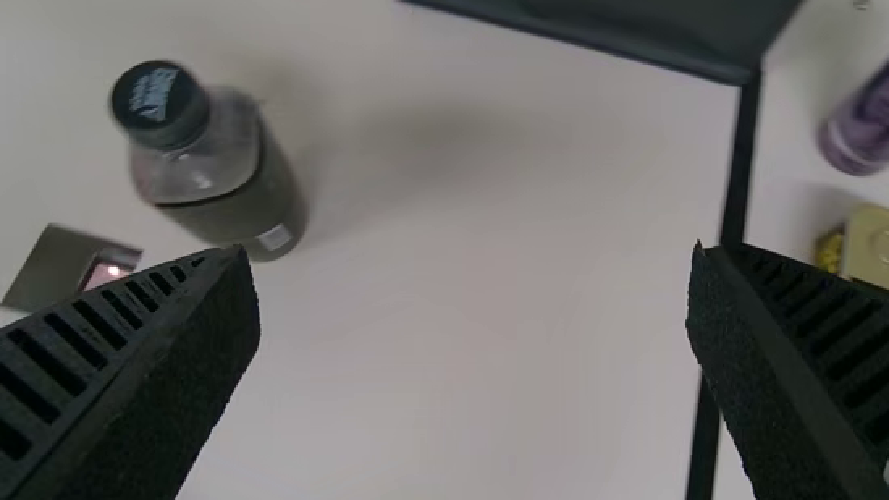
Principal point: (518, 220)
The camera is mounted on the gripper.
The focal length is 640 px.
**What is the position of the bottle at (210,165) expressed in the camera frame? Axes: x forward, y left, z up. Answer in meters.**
[0.308, 0.150, 0.027]

